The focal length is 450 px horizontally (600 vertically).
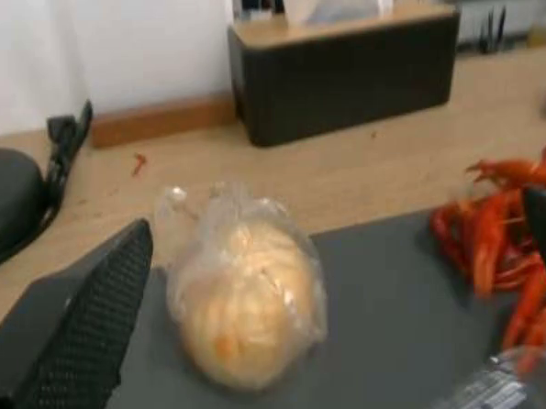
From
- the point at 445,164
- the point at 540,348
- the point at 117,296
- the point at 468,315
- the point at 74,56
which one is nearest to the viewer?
the point at 117,296

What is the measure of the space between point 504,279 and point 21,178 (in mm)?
372

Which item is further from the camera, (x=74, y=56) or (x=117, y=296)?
(x=74, y=56)

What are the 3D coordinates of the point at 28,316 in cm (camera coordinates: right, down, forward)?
(-4.4, 1.5, 8.4)

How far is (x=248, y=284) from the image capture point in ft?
0.749

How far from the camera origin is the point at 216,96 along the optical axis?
0.482 m

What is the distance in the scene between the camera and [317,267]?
0.263m

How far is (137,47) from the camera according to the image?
0.448 meters

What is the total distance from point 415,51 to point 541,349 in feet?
0.911

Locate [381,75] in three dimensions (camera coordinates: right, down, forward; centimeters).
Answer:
(10.8, -9.7, 43.9)

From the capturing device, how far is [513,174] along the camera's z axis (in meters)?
0.313

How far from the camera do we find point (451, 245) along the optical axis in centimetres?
29.4

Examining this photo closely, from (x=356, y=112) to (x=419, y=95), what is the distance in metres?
0.073

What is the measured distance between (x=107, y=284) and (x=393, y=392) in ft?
0.596

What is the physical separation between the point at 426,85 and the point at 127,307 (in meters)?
0.417

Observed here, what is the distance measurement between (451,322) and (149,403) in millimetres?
176

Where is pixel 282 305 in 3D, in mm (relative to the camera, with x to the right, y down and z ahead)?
(5, 39, 231)

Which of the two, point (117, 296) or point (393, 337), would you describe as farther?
point (393, 337)

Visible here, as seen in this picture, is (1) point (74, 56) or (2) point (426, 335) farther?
(1) point (74, 56)

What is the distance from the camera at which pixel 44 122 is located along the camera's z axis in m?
0.505

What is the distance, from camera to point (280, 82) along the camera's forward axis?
0.412 metres

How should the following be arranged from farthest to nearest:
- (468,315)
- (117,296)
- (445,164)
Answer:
(445,164)
(468,315)
(117,296)

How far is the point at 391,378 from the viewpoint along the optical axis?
244 millimetres
